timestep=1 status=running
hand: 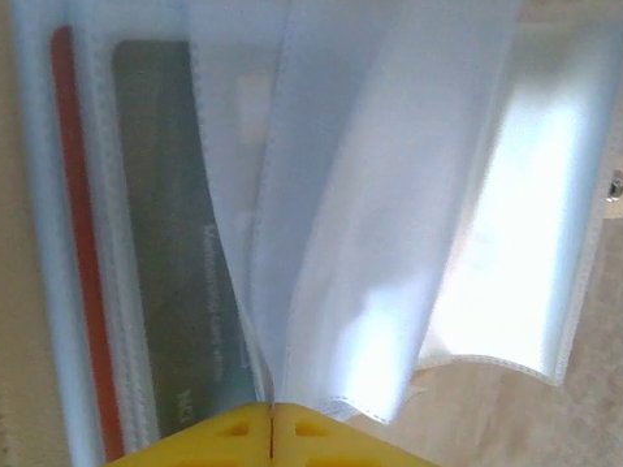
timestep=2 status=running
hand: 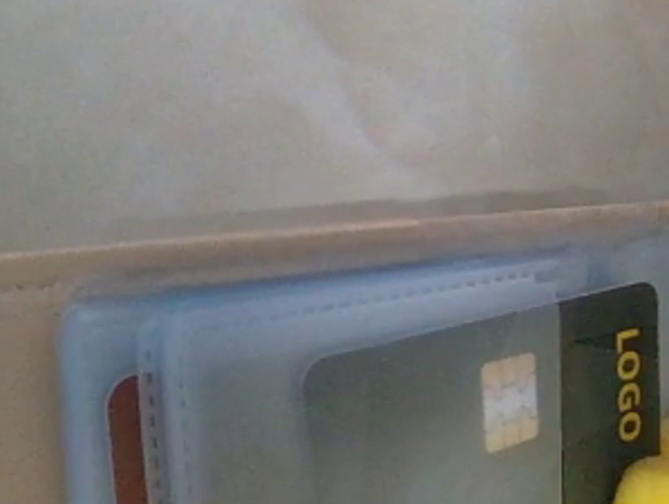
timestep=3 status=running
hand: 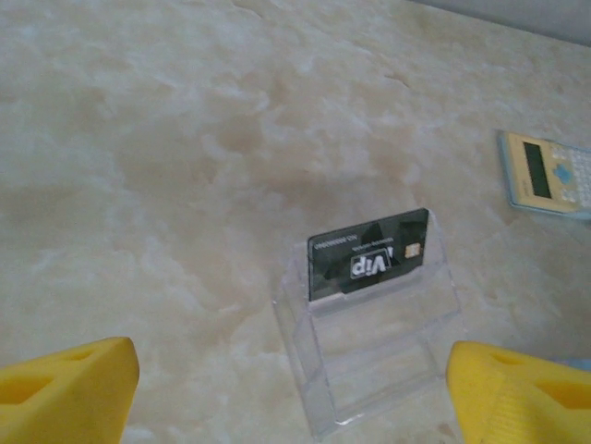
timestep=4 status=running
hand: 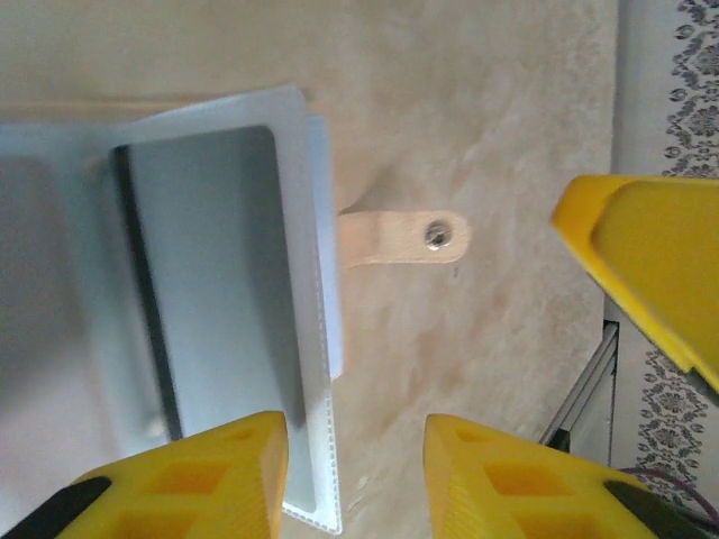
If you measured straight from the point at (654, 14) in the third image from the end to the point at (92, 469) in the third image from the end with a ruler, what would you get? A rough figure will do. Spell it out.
ninety-nine millimetres

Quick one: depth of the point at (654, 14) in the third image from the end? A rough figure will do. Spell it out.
one hundred twenty-nine millimetres

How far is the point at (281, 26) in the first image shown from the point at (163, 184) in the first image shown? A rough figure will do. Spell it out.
thirty-nine millimetres

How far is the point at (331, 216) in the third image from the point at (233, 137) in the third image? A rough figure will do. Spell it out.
ninety-nine millimetres

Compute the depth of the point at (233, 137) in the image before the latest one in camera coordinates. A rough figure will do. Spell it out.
two hundred eighty-six millimetres

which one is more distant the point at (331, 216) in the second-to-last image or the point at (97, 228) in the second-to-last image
the point at (331, 216) in the second-to-last image

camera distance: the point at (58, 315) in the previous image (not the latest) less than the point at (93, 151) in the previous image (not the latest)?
yes

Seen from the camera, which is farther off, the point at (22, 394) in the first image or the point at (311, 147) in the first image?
the point at (311, 147) in the first image

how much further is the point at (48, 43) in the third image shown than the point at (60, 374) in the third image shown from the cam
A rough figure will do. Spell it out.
one hundred ninety-eight millimetres

